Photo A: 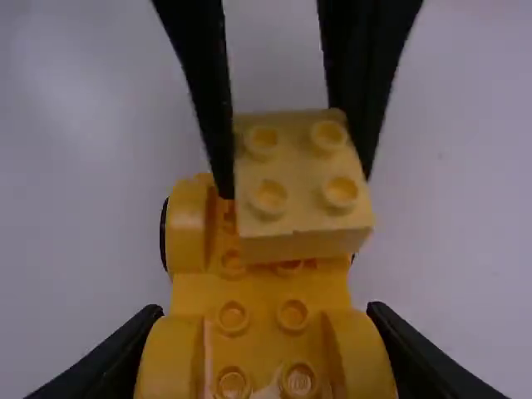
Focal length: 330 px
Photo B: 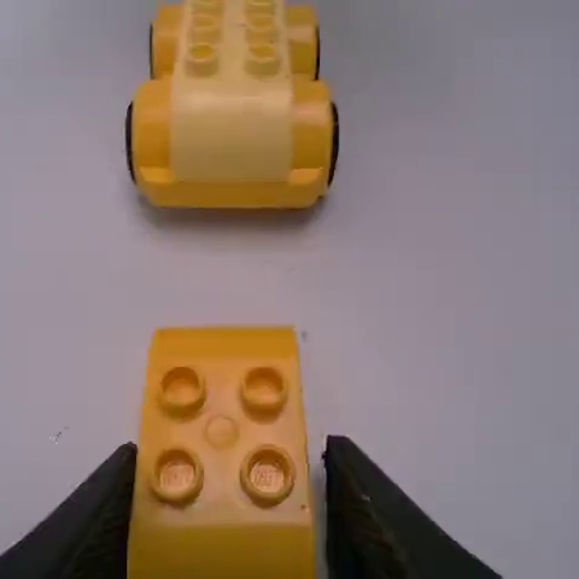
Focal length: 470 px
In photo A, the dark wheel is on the left.
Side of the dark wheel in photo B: left.
